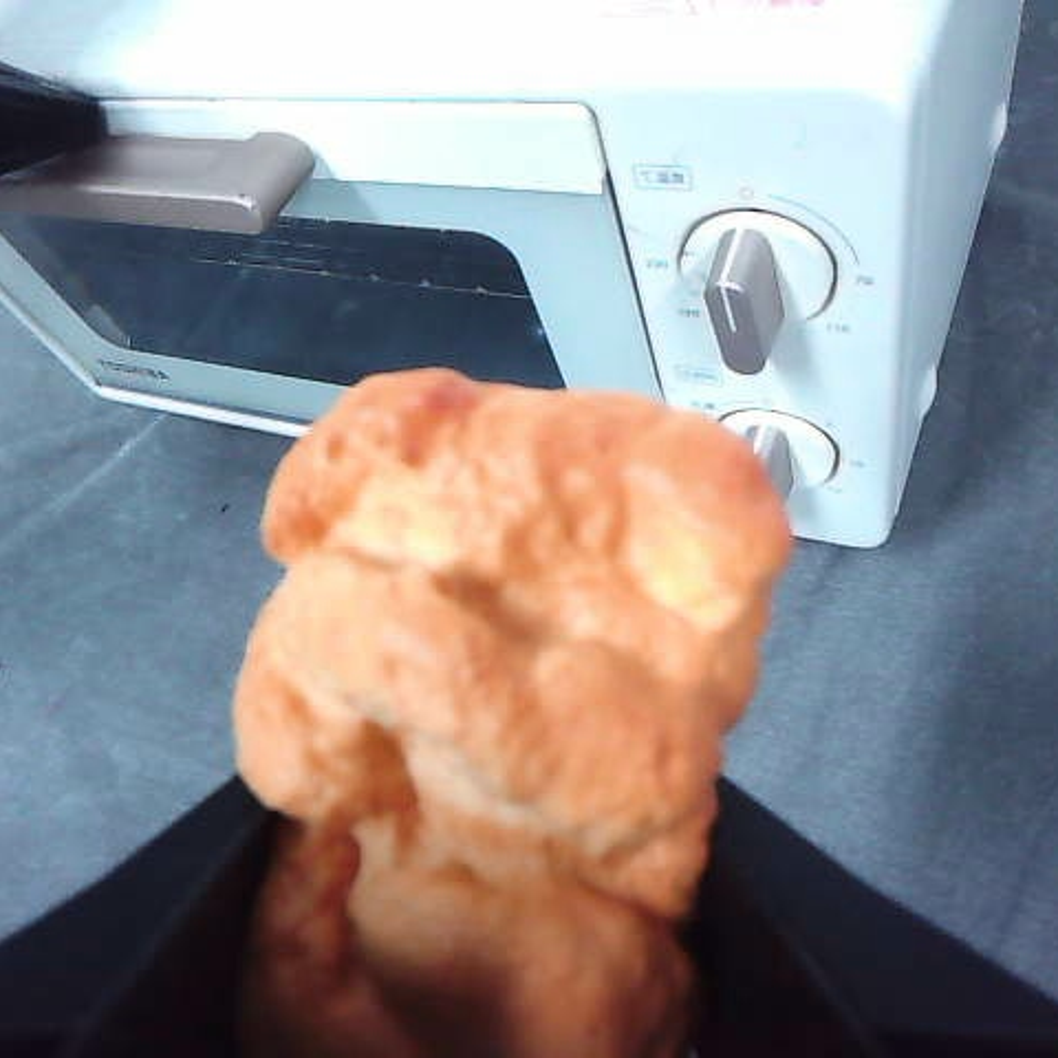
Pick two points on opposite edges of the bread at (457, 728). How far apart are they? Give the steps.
Actual size ≈ 4.3 cm
Opposite edges: (237, 693), (720, 770)
Size in pixels = √((720 - 237)² + (770 - 693)²) = 489 px
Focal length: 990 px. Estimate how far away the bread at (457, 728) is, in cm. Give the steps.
Depth = focal length × actual size / size in pixels = 990 × 4.3 / 489 = 8.7 cm
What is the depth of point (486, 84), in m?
0.22
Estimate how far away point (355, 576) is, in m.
0.08
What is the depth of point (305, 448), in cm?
9.2
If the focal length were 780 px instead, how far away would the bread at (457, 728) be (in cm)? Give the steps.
Depth = focal length × actual size / size in pixels = 780 × 4.3 / 489 = 6.9 cm
